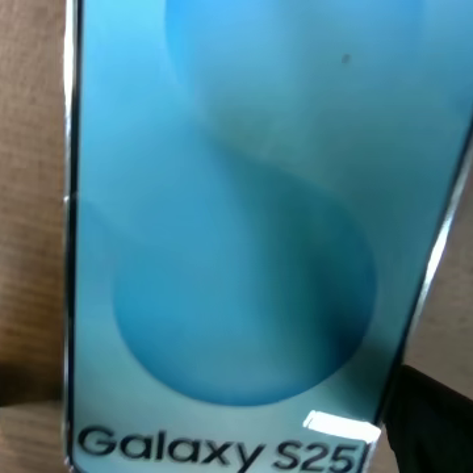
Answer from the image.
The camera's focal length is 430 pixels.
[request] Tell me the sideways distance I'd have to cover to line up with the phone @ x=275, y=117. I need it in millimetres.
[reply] Right 14 mm.
